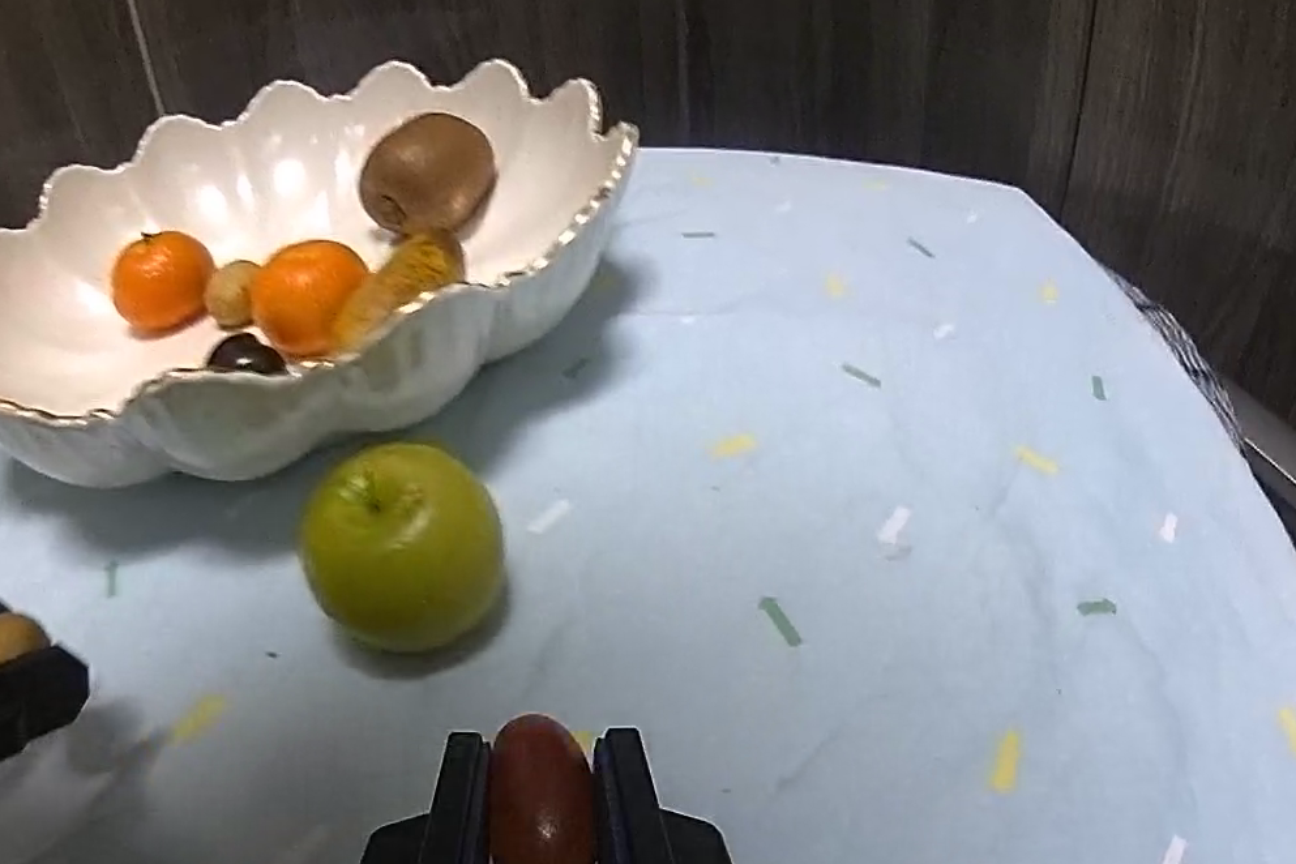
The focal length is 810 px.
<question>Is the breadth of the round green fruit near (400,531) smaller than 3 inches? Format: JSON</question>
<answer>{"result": true}</answer>
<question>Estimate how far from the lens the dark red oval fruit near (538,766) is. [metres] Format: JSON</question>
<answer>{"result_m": 0.112}</answer>
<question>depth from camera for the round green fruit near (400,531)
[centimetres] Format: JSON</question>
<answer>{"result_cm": 17.1}</answer>
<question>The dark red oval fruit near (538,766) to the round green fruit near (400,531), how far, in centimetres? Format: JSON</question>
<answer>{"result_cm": 7.4}</answer>
